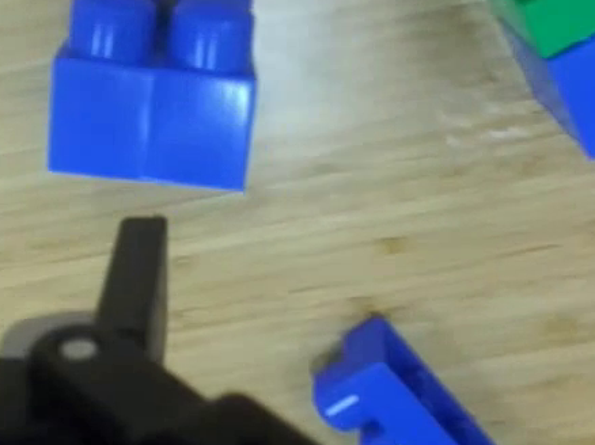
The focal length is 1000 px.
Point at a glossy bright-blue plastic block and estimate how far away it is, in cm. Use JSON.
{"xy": [152, 64], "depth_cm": 31.3}
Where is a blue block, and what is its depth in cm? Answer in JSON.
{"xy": [382, 396], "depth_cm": 38.5}
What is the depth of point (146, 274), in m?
0.135
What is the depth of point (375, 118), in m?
0.377
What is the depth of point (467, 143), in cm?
38.1
